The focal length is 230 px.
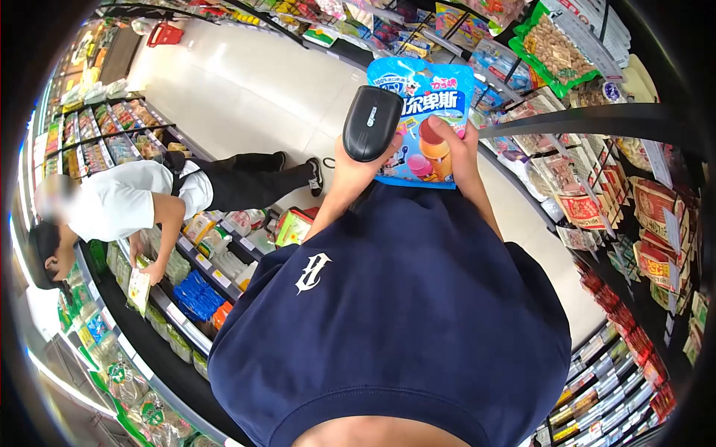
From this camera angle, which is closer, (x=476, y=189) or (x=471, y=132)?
(x=471, y=132)

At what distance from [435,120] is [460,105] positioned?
4.9 centimetres

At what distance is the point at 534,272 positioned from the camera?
27.2 cm

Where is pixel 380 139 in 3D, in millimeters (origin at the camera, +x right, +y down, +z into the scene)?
(19, -123, 269)

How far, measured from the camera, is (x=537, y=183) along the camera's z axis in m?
0.87

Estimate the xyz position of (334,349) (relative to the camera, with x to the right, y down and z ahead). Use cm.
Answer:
(-2.5, 9.2, 17.3)

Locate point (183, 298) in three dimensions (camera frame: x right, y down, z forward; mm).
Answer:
(-833, 275, 786)

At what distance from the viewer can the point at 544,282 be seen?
0.26m

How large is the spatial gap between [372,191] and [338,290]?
0.31 metres

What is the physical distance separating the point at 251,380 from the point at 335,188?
0.901 ft

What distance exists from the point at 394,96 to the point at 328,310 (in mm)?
261

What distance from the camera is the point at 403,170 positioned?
350 mm

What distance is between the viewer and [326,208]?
352 millimetres

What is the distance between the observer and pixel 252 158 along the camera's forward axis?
47.93 inches

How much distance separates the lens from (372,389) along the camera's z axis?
144 millimetres

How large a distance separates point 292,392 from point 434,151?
1.143ft

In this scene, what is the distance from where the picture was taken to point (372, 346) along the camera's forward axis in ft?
0.56

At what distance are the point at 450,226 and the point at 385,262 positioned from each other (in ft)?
0.31

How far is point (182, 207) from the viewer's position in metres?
0.52
